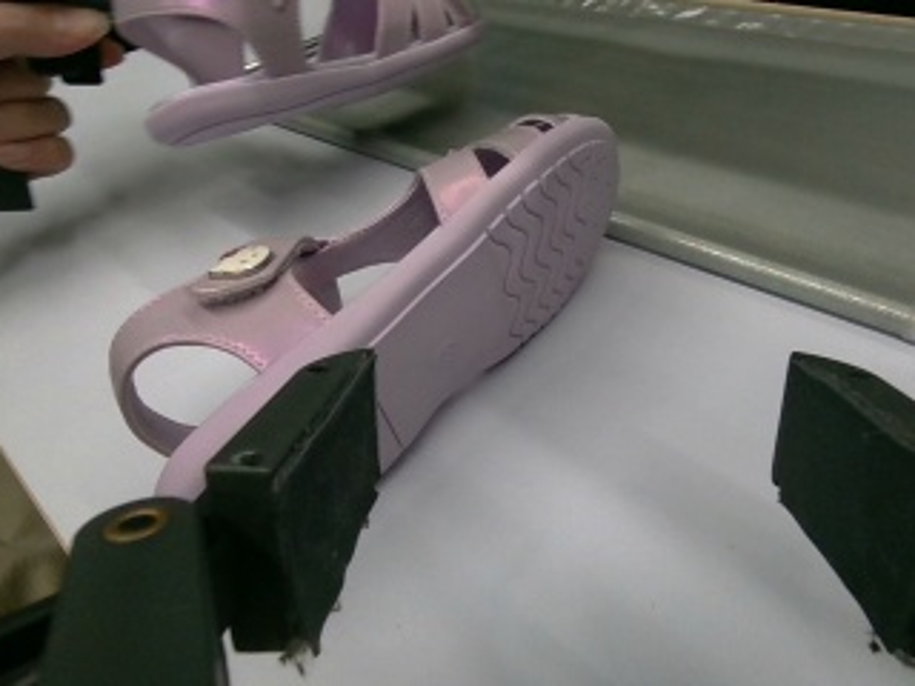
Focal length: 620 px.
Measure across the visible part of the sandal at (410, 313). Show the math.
Real size ≈ 15.9 cm
Edge pixels: (142, 436), (605, 225)
Size in pixels = √((605 − 142)² + (436 − 225)²) = 509 px
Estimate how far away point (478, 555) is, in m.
0.162
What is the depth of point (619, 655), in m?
0.141
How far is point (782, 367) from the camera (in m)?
0.196
